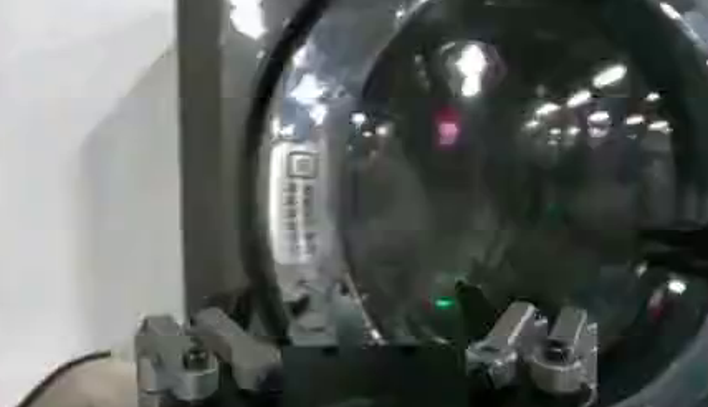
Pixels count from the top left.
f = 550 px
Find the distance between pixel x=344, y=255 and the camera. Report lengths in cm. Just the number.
48.5
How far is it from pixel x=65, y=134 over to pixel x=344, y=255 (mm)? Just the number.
864
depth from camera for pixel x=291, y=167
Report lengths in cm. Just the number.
47.2
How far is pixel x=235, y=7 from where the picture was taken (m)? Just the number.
0.468
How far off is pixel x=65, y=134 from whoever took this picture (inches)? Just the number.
43.0
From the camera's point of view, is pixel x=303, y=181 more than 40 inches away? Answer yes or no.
No.
